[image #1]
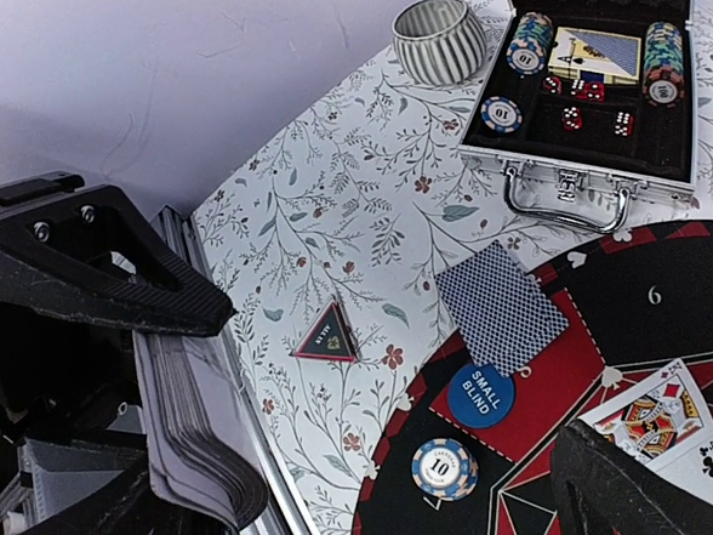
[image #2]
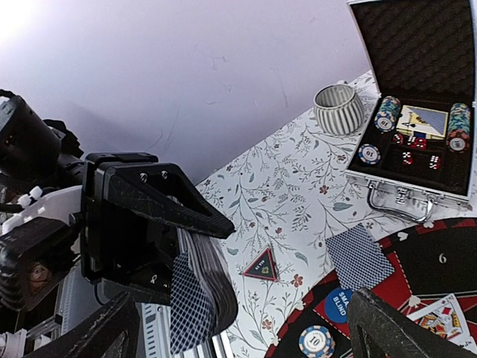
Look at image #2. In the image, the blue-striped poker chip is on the right.
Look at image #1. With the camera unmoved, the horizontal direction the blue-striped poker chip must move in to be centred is left.
